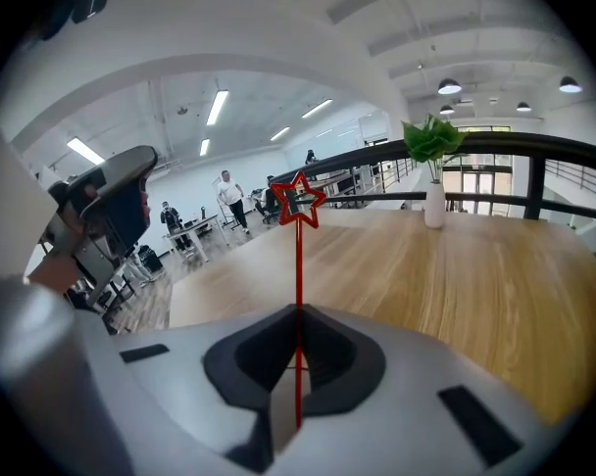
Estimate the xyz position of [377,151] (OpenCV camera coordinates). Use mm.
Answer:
(347, -375, 541)

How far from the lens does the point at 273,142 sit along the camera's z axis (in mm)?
6140

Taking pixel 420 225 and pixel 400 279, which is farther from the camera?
pixel 420 225

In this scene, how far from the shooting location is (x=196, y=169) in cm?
530.3

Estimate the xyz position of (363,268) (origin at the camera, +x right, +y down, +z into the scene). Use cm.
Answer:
(14.3, 6.9, 30.8)

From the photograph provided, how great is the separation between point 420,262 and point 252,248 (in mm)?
572

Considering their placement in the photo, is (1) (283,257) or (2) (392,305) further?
(1) (283,257)

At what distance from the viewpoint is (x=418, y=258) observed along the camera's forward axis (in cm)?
27.1

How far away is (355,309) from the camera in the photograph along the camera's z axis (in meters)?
0.229

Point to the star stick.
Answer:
[298,271]

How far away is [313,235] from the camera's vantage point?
0.548 metres

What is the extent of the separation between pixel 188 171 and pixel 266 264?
7.161m

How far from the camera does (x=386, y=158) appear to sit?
1.752ft

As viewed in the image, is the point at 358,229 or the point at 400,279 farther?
the point at 358,229

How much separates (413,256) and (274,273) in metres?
0.348

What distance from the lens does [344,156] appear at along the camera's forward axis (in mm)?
681

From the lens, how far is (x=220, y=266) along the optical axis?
1.768ft

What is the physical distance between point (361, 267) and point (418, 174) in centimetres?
719.1
